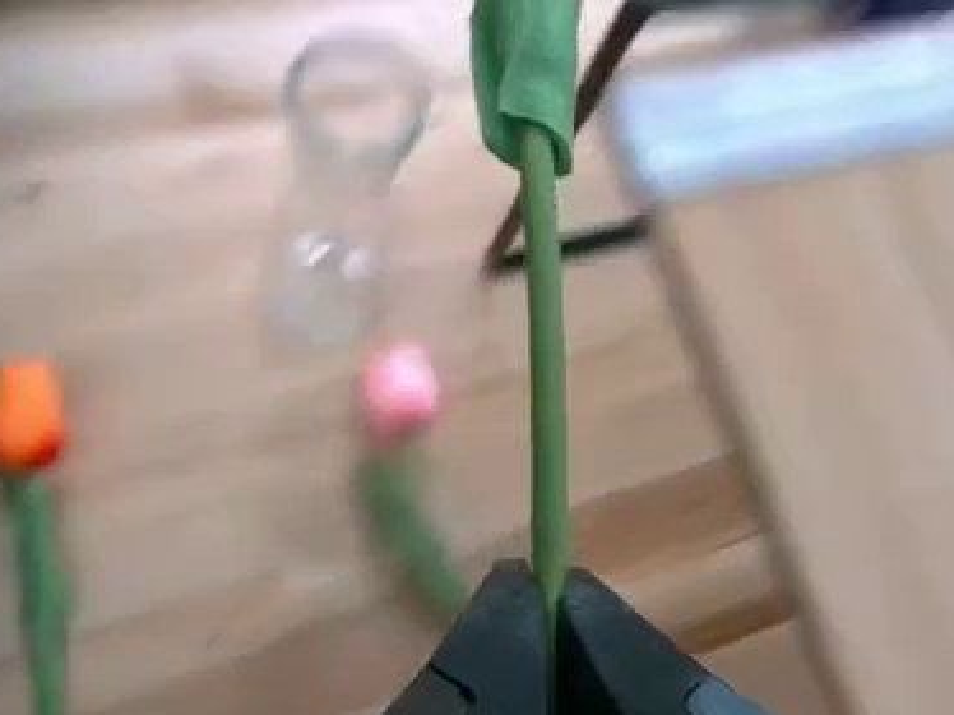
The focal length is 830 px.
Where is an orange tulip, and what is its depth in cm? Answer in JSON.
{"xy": [21, 435], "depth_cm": 32.5}
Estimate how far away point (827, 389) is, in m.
0.274
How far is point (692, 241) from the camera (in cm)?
27.2
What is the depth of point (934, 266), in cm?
29.5
